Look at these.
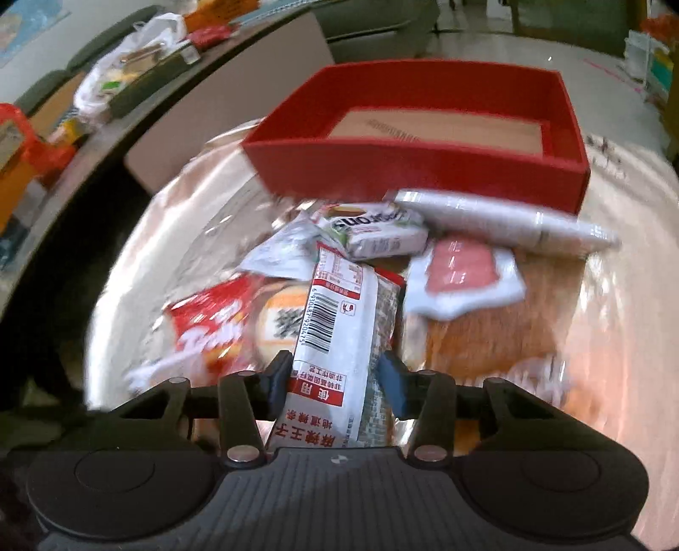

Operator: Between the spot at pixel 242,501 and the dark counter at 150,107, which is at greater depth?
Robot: The dark counter at 150,107
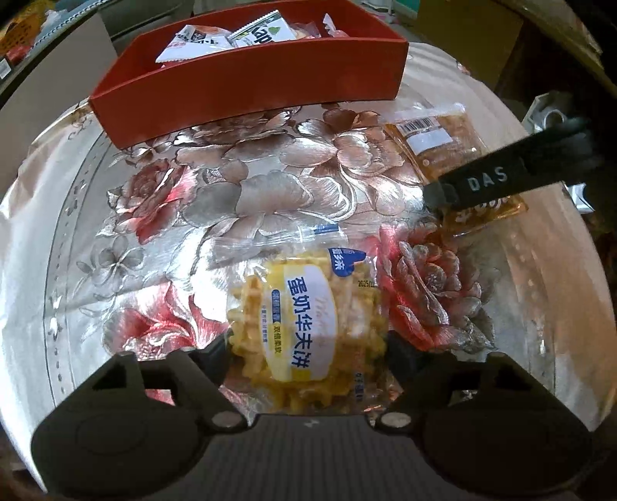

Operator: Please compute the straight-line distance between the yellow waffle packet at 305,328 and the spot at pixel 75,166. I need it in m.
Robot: Around 0.307 m
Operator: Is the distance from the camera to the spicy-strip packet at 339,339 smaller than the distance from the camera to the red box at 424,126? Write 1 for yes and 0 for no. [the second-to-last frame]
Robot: 1
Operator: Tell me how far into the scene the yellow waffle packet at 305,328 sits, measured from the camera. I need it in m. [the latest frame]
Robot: Around 0.129 m
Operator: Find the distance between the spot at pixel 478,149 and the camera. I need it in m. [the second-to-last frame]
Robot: Around 0.173 m
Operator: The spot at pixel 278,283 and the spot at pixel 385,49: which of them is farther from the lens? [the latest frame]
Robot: The spot at pixel 385,49
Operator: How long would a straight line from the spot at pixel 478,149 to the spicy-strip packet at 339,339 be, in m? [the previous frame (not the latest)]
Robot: Around 0.144 m
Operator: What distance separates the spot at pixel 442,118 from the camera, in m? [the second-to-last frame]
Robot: Around 0.312 m
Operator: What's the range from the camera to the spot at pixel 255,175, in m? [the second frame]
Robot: Around 0.205 m
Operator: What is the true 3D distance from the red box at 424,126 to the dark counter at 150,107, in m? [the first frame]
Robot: Around 0.377 m
